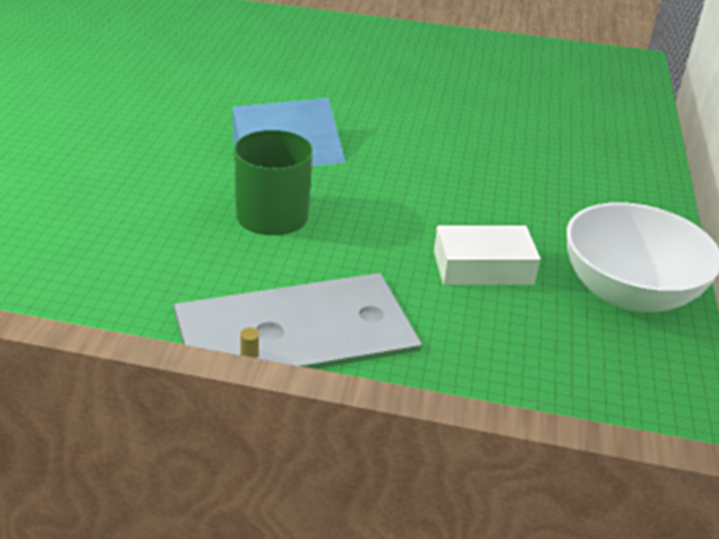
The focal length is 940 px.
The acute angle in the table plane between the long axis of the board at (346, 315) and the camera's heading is 68 deg.
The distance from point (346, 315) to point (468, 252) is 148 millimeters.
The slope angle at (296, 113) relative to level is 30 deg.
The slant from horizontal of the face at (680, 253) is 58 deg.
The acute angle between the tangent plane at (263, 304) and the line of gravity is 90 deg.
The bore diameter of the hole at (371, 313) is 24 millimeters.
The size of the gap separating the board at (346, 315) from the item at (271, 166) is 98 millimeters.
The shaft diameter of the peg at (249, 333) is 17 millimeters.
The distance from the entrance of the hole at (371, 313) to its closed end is 5 millimeters.
